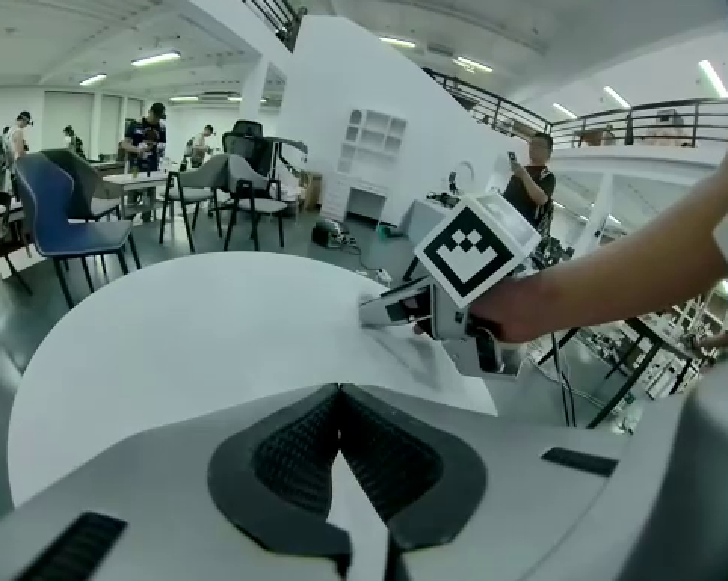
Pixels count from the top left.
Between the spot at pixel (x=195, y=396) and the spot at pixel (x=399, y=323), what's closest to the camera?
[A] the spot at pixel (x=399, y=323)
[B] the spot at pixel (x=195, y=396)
[B] the spot at pixel (x=195, y=396)

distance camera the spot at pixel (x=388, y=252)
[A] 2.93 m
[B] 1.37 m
[A] 2.93 m

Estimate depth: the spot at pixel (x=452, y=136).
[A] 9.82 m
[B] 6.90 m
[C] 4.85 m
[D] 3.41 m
[D] 3.41 m

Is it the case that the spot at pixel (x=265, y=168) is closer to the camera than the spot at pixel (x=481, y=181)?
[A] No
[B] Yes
[B] Yes

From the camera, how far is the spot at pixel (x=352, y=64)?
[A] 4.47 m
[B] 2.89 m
[B] 2.89 m

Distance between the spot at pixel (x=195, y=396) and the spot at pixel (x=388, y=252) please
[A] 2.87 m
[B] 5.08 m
[A] 2.87 m

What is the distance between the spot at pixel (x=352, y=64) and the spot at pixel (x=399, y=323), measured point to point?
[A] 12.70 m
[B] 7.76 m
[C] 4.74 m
[C] 4.74 m

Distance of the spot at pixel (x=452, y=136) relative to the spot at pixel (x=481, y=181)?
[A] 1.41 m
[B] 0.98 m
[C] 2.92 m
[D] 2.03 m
[B] 0.98 m

